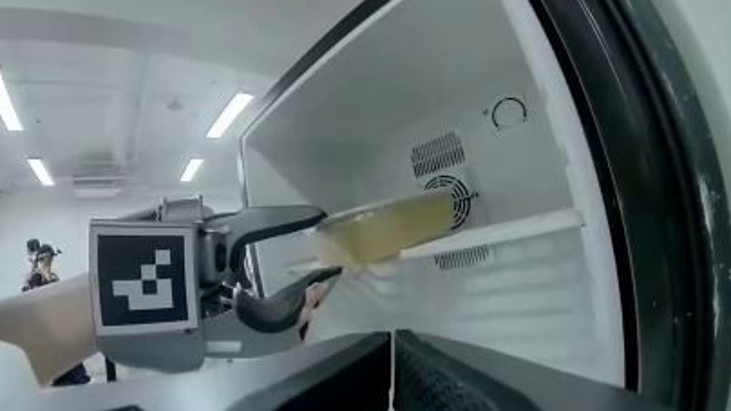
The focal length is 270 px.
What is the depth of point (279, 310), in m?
0.190
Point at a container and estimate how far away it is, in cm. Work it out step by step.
Pixel: (389, 225)
Endpoints: (380, 203), (394, 258)
Size in the image = √((394 - 380)² + (258 - 203)²) = 57 px
Real size ≈ 5.1 cm
Distance from the camera = focal length · real size / size in the image = 270 · 5.1 / 57 = 24.2 cm
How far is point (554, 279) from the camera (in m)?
0.297
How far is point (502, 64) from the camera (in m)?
0.283
